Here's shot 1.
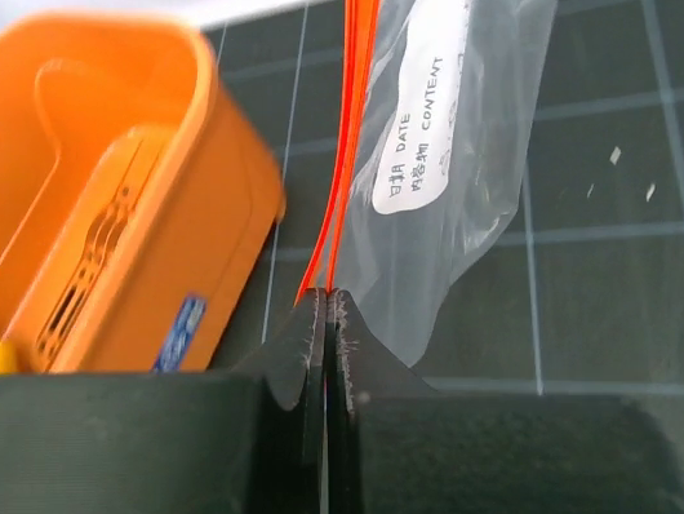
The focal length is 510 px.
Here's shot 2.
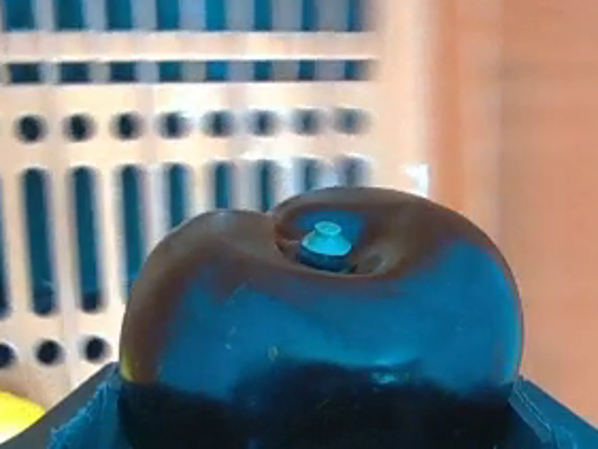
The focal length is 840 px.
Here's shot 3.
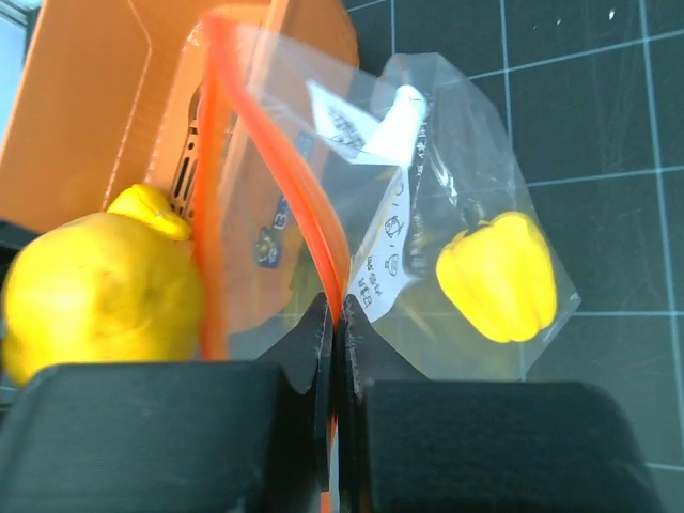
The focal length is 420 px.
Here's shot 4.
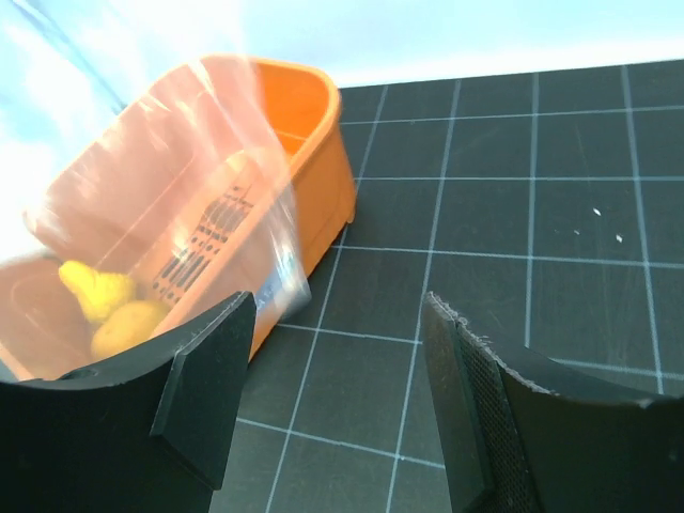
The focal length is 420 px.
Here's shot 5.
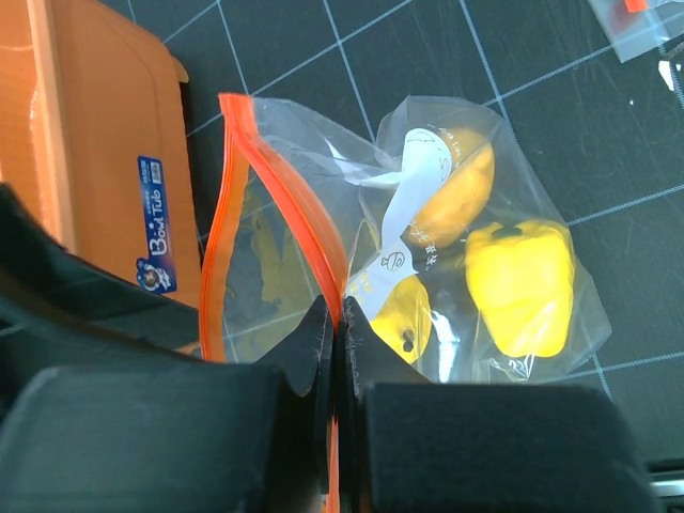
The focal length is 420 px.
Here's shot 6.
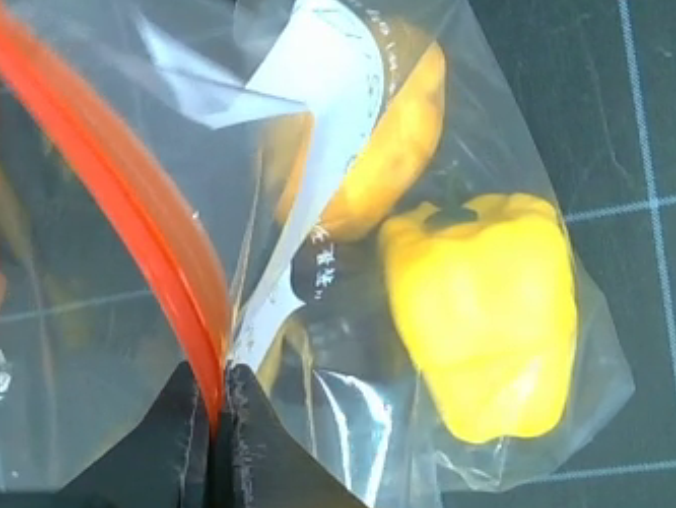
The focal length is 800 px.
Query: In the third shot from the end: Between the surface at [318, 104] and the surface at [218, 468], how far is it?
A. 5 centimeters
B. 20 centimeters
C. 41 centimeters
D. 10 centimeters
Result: C. 41 centimeters
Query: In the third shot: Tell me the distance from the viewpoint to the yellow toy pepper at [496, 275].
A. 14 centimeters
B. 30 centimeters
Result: B. 30 centimeters
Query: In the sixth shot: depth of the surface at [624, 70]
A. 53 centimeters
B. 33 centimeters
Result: B. 33 centimeters
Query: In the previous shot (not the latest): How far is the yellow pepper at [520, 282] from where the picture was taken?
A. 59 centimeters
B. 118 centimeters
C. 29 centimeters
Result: C. 29 centimeters
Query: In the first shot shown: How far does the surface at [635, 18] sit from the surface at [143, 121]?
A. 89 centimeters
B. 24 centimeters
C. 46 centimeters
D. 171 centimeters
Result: C. 46 centimeters
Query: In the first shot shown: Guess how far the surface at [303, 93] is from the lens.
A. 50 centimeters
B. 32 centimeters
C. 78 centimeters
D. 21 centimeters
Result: A. 50 centimeters
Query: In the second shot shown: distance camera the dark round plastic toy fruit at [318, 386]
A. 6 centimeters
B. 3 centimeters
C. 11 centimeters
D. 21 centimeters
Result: C. 11 centimeters
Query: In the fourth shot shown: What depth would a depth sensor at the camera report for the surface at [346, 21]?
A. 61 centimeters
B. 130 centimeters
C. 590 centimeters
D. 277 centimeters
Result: A. 61 centimeters
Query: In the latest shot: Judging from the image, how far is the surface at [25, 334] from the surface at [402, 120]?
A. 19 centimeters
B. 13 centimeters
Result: A. 19 centimeters
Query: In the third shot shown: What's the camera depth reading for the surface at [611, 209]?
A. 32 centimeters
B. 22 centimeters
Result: A. 32 centimeters
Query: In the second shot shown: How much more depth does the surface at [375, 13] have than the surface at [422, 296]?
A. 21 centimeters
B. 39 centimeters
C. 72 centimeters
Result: A. 21 centimeters
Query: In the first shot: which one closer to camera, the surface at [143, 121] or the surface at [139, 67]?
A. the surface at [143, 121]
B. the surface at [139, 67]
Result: B. the surface at [139, 67]
